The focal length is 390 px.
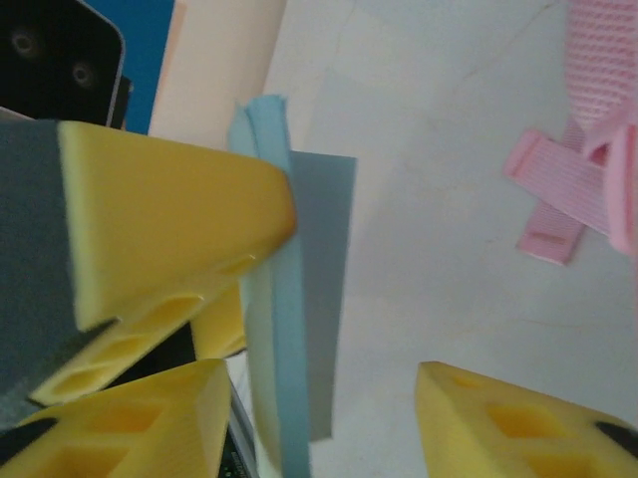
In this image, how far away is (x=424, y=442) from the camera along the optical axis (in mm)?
88

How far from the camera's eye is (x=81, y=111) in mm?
131

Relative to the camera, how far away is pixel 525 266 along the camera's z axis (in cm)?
19.4

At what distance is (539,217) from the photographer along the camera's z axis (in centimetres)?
19.1

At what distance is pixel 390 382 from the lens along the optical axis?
0.262 m

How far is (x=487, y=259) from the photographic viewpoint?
21.4cm

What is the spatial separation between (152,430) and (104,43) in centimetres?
13.1

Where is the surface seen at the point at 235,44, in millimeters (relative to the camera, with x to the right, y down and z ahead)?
(-120, -291, 583)

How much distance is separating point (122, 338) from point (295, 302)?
3.1 cm

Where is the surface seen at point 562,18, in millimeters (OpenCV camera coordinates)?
(127, -112, 198)

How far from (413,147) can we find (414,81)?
0.053m

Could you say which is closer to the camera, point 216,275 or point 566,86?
point 216,275

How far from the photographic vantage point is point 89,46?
130 mm

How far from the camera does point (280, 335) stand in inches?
2.97

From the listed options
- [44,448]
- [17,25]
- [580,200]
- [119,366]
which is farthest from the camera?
[580,200]

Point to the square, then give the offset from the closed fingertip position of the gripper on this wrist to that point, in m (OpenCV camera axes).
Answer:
(284,329), offset (-0.008, -0.016, -0.018)

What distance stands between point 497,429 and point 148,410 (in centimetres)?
6.1

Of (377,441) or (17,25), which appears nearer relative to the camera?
(17,25)
